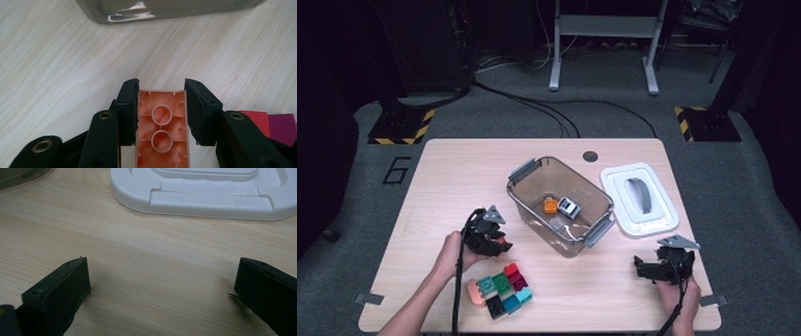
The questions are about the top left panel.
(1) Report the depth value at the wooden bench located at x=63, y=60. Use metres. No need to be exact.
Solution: Close to 0.15 metres.
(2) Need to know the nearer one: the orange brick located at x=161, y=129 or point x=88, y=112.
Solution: Going with the orange brick located at x=161, y=129.
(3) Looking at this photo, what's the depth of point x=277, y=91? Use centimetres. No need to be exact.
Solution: About 14 centimetres.
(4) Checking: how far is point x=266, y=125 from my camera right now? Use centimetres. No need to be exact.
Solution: I'd say 11 centimetres.
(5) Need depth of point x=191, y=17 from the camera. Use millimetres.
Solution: 163 millimetres or so.
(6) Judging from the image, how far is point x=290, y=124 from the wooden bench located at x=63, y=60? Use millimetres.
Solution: They're about 197 millimetres apart.
